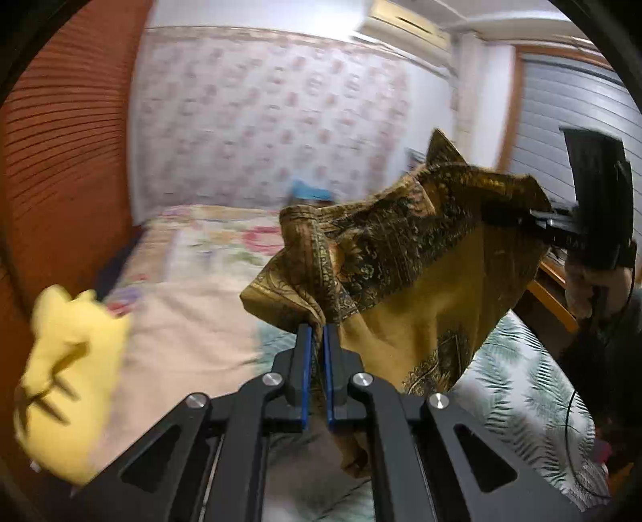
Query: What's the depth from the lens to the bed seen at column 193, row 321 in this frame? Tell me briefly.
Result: Estimated at 9.5 inches.
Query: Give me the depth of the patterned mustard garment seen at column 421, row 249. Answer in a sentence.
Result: It's about 6.5 inches away.
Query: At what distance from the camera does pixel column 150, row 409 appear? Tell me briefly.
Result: Close to 5.9 inches.
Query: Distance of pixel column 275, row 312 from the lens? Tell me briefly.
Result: Depth: 5.1 inches.
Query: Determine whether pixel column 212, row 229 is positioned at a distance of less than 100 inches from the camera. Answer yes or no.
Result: Yes.
